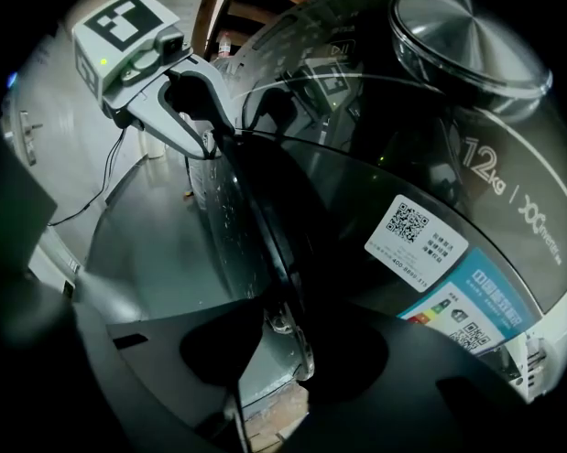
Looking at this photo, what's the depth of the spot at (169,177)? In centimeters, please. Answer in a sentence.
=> The camera is separated from the spot at (169,177) by 162 cm.
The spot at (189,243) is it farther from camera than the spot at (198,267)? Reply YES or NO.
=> YES
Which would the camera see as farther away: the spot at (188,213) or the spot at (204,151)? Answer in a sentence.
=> In terms of distance to the camera, between the spot at (188,213) and the spot at (204,151) the larger belongs to the spot at (188,213).
